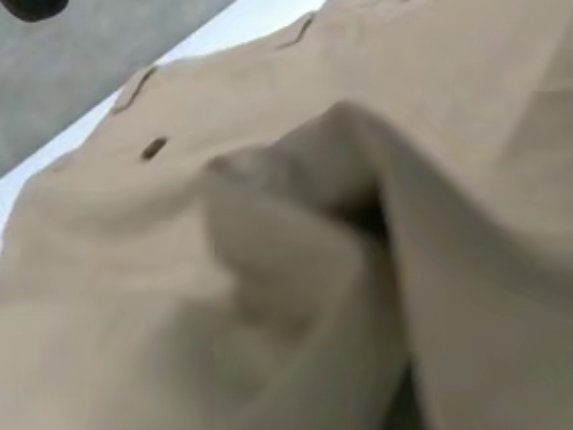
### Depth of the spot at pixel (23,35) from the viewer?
68.0 centimeters.

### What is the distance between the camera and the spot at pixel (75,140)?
67.2 centimeters.

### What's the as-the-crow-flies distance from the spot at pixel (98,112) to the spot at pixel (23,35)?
8.7 centimeters.

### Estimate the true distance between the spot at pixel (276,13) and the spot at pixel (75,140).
19.7 centimeters.

